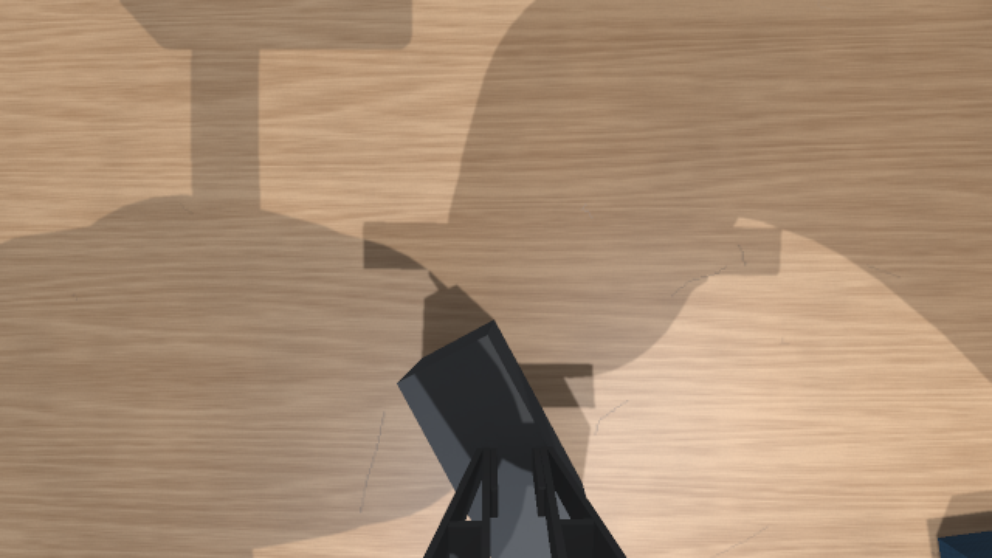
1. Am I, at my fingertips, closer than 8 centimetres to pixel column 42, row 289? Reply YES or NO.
NO.
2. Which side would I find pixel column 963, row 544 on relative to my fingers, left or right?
Right.
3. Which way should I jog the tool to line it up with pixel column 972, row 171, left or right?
Right.
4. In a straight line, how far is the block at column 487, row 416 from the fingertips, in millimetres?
14 millimetres.
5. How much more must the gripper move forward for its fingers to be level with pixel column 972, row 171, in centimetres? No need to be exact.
5 centimetres.
